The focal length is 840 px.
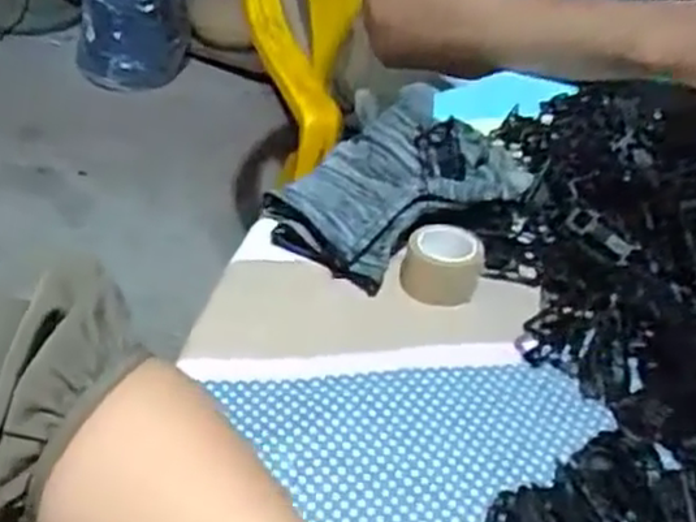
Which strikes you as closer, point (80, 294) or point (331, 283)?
point (80, 294)

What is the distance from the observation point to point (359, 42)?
3.654 feet

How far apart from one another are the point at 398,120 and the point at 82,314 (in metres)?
0.271

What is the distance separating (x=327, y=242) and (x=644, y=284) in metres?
0.150

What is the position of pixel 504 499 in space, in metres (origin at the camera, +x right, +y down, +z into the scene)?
(0.059, 0.094, 0.348)

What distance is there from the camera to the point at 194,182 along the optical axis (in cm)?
193.3

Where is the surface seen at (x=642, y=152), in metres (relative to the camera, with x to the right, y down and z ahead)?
(0.145, -0.055, 0.459)

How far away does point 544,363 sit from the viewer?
42.5 cm

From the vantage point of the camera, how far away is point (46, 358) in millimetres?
270

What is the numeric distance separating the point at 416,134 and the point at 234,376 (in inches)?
7.42

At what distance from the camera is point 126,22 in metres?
2.304

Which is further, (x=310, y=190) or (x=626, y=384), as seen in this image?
(x=310, y=190)

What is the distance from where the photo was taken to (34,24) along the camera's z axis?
257.7 centimetres

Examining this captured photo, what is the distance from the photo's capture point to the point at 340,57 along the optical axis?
115.5cm

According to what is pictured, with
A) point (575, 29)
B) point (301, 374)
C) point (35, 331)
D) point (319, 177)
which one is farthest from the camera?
point (575, 29)

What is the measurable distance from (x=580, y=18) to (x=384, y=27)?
16.0 centimetres

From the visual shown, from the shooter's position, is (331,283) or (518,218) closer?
(331,283)

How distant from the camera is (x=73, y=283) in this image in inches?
11.47

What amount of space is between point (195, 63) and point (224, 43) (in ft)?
0.343

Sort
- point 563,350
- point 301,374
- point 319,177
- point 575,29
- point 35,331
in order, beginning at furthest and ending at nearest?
point 575,29, point 319,177, point 563,350, point 301,374, point 35,331

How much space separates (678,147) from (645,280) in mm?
73

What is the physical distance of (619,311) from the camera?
0.420 m

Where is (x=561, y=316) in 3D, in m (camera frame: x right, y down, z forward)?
(0.101, 0.027, 0.435)
